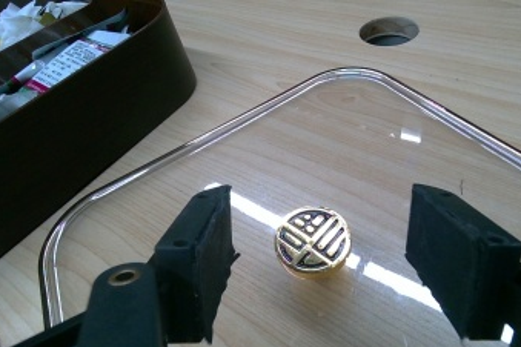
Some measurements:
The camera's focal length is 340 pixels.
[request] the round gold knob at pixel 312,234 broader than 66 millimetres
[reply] no
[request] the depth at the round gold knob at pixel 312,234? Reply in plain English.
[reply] The round gold knob at pixel 312,234 sits 142 millimetres from the camera.
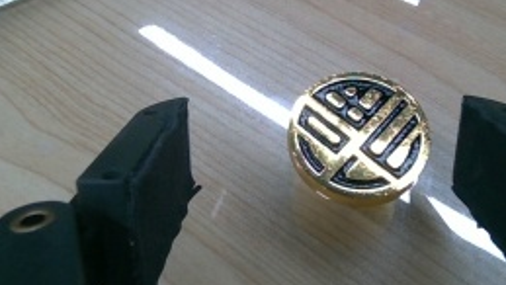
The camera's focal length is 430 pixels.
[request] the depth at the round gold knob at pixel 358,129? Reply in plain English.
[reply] The round gold knob at pixel 358,129 sits 98 millimetres from the camera.
